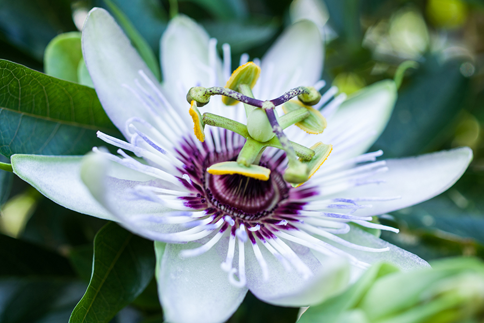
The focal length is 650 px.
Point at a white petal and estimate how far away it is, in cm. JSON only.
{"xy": [412, 180], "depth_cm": 12.3}
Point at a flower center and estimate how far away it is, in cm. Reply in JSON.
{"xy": [243, 190], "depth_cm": 12.5}
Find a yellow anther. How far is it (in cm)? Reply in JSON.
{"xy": [240, 170], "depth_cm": 10.7}
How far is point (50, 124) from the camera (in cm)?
11.3
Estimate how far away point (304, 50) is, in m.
0.142
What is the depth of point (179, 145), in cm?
12.7
